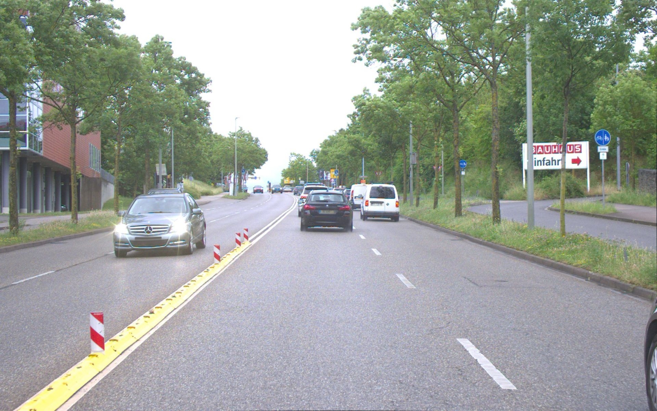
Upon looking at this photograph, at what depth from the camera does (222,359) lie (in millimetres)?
10342

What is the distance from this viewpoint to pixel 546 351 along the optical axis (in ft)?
37.4

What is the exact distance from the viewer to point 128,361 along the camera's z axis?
10.2m

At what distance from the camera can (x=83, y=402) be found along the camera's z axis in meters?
8.26

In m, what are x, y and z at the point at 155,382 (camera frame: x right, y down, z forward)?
(-1.34, 1.41, 9.16)

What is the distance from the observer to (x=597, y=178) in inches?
2587

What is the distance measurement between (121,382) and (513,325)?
18.8 ft

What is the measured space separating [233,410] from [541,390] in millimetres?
2475

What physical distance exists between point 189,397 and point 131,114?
1910 inches

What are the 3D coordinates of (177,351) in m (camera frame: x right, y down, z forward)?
(-1.37, 1.37, 10.73)

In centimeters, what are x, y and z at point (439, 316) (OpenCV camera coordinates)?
(136, 138, 1413)

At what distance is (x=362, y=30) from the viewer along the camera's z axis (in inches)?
1886

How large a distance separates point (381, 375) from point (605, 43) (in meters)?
17.9

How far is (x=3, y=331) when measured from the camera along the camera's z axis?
12730 millimetres

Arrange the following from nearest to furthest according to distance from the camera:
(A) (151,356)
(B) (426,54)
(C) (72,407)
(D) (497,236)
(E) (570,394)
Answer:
(C) (72,407) → (E) (570,394) → (A) (151,356) → (D) (497,236) → (B) (426,54)

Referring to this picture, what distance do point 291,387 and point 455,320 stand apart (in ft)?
17.1

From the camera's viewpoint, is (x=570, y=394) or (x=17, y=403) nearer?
(x=17, y=403)

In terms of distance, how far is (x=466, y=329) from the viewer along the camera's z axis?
508 inches

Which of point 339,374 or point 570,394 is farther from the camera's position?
point 339,374

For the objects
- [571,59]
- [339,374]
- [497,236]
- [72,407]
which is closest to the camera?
[72,407]

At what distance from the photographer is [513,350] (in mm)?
11327

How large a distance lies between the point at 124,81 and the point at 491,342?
35306 millimetres

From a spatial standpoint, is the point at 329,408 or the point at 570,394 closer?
the point at 329,408
